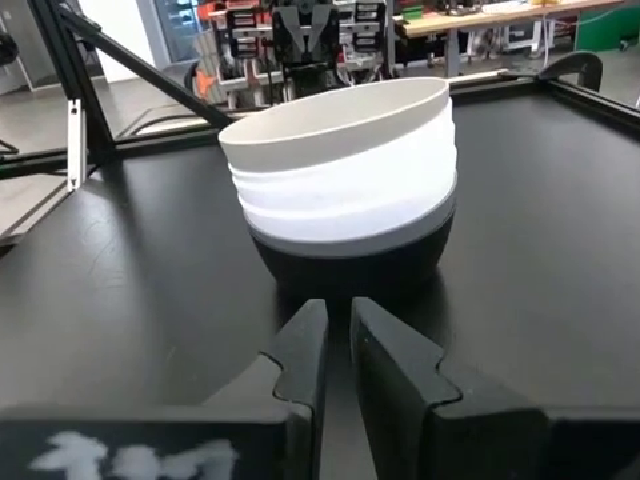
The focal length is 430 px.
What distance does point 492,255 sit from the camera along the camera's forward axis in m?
0.352

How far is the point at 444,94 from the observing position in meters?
0.261

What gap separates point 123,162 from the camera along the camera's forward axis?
0.708 metres

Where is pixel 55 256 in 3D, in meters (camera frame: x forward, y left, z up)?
(0.450, 0.286, -0.018)

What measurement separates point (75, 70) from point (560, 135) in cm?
68.2

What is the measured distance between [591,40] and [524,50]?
2.635 feet

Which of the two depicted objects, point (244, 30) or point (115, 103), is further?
point (115, 103)

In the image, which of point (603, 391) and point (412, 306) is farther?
point (412, 306)

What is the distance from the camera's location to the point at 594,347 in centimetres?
26.2

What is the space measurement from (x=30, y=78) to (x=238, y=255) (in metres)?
5.595

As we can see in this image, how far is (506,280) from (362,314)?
0.855 ft

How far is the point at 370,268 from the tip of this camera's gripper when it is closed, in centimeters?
17.3

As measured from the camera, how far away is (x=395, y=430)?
0.243 ft

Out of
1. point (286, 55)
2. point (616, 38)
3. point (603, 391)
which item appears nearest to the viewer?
point (603, 391)

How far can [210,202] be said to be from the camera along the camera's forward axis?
0.514 m

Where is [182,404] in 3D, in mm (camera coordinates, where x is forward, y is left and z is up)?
(264, 86, -102)

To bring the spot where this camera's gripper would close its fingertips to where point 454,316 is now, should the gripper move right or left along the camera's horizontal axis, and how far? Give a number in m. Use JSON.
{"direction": "right", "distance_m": 0.086}

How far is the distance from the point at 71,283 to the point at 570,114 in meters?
0.633

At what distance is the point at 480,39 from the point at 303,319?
3761 mm

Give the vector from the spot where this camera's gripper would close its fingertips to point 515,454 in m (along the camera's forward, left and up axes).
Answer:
(-0.068, -0.014, -0.001)

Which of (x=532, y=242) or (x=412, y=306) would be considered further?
(x=532, y=242)

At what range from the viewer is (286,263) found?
29.4 centimetres

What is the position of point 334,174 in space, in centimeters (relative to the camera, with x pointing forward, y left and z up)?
(24.7, -0.8, 3.7)

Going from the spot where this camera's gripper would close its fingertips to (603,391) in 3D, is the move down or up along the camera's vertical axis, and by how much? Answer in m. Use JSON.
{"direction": "down", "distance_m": 0.062}

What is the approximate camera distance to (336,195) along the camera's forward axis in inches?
10.00

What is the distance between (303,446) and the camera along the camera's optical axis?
0.155 ft

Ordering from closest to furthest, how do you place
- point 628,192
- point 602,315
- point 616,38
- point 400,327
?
point 400,327 < point 602,315 < point 628,192 < point 616,38
